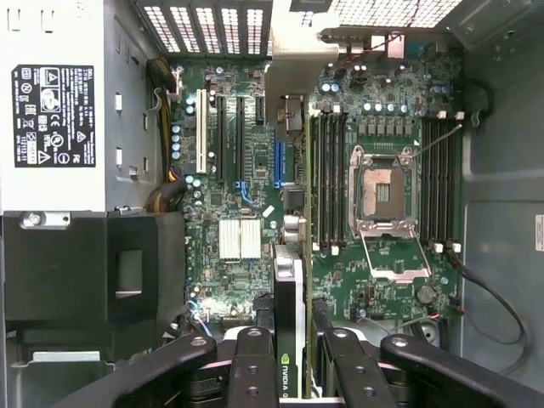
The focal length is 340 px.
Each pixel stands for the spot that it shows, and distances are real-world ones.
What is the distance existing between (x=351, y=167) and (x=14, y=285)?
31.1cm

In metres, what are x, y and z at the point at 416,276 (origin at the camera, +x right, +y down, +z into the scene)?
(0.142, 0.067, 0.326)

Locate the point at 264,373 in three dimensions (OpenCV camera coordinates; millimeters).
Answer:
(-2, 40, 81)

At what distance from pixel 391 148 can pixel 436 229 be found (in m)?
0.10

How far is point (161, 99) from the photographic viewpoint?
319 mm

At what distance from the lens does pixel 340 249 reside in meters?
0.36

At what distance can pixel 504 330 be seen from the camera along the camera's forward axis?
31.3 cm

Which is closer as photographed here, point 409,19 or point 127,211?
point 127,211

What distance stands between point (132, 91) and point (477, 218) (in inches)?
14.08

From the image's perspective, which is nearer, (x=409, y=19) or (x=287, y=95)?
(x=287, y=95)

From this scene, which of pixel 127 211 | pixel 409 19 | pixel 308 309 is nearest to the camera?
pixel 308 309

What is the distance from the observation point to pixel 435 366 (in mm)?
87

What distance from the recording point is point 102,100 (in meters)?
0.21

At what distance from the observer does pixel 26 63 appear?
8.20 inches

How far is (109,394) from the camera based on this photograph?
0.07 metres

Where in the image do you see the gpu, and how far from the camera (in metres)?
[287,324], 0.128 metres

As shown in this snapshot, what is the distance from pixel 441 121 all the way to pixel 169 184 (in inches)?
11.69

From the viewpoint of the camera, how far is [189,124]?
1.154ft
